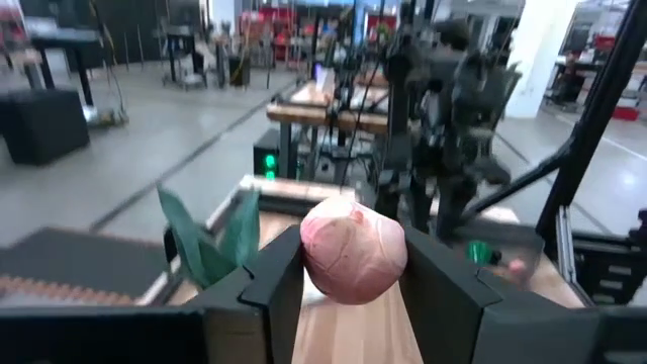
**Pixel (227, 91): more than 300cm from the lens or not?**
yes

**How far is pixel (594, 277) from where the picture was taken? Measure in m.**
The range from the camera to pixel (594, 277) is 0.750m.

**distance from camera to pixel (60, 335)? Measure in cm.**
Seen from the camera, pixel (60, 335) lies at a depth of 3.5cm.

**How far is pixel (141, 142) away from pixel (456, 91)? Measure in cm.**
The distance of pixel (141, 142) from pixel (456, 91) is about 398.5cm.

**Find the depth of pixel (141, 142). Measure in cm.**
The distance from the camera to pixel (141, 142) is 370.1cm.

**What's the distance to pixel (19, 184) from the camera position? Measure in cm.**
Pixel (19, 184) sits 266.5cm from the camera.

